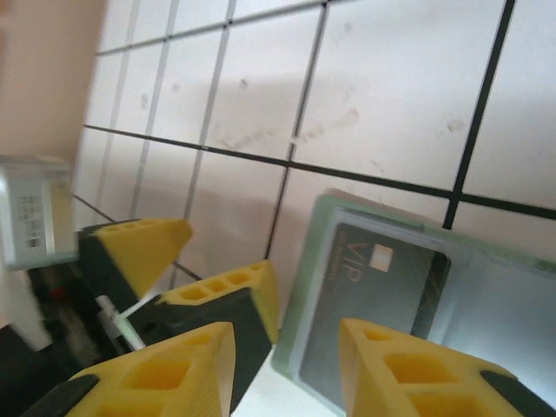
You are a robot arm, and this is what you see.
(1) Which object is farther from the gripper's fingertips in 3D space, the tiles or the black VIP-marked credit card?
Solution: The tiles
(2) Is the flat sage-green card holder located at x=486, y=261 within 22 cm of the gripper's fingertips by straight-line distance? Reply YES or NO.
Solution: YES
